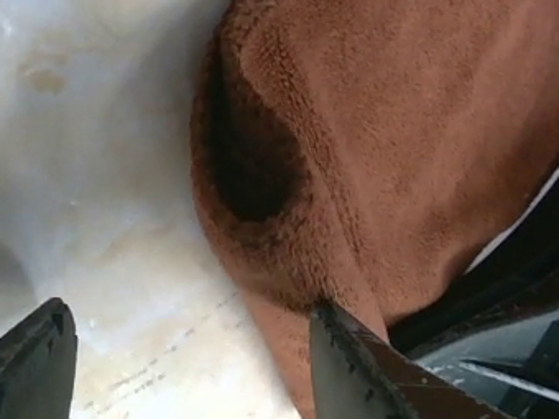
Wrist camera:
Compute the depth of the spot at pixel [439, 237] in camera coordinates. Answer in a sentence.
In camera coordinates, the spot at pixel [439, 237] has a depth of 24.4 cm.
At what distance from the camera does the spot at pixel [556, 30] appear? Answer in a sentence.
The scene depth at the spot at pixel [556, 30] is 24.9 cm.
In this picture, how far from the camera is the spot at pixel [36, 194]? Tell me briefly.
The spot at pixel [36, 194] sits 13.9 cm from the camera.
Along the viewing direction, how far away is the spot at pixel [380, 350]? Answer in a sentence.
From the lens, the spot at pixel [380, 350] is about 11.6 cm away.
